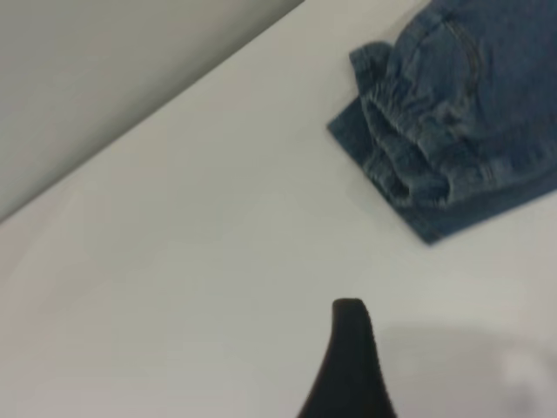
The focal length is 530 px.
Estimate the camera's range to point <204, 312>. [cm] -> 58.5 cm
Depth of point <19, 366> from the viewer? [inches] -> 24.1 in
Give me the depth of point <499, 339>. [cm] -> 51.0 cm
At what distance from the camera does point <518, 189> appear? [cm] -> 52.6 cm
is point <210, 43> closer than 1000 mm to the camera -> Yes
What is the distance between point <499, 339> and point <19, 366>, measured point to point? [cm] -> 51.8 cm
